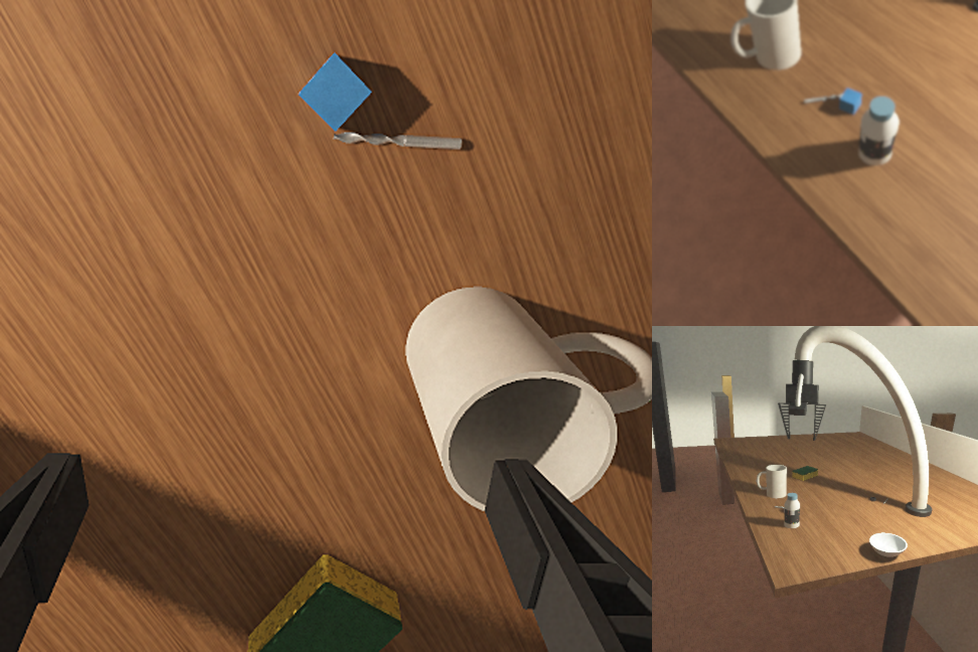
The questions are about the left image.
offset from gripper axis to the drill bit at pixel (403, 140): 5.6 centimetres to the right and 2.6 centimetres up
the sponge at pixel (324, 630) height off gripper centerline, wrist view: 28.2 centimetres down
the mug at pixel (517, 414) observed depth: 34.2 centimetres
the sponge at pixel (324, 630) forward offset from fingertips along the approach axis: 18.7 centimetres
